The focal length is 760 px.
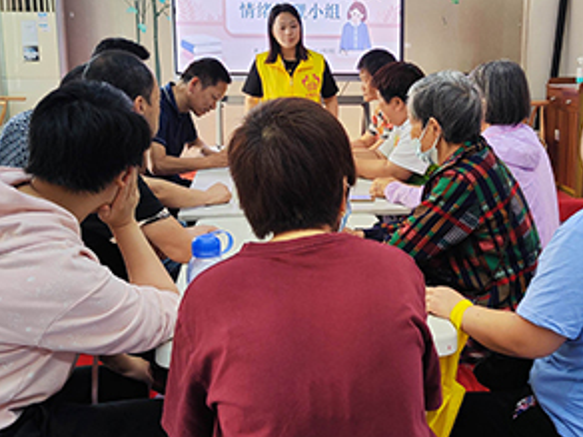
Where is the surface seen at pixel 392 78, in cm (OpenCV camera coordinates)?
(41, -57, 306)

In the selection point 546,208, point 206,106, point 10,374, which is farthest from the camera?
point 206,106

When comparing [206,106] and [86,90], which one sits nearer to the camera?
[86,90]

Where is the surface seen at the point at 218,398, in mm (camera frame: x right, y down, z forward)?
(-87, 221, 952)

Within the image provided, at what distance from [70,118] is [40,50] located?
5.60 m

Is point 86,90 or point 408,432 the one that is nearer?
point 408,432

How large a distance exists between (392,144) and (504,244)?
1528mm

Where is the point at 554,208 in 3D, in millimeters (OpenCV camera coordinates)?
(809, -31, 2284)

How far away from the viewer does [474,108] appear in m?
1.83

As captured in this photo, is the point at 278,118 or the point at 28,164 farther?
the point at 28,164

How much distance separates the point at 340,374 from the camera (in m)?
0.89

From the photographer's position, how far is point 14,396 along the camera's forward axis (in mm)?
1284

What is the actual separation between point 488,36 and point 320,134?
6513mm

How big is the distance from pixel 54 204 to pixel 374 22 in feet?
18.3

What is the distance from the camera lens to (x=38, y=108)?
1.42 metres

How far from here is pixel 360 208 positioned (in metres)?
2.55

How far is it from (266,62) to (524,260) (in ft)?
9.17

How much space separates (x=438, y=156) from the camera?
1979 millimetres

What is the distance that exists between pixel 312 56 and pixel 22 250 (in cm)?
332

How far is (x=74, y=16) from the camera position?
692 centimetres

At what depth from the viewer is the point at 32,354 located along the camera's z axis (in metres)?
1.28

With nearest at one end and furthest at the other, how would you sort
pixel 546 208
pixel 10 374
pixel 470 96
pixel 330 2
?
pixel 10 374
pixel 470 96
pixel 546 208
pixel 330 2

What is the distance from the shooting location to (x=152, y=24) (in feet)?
22.7
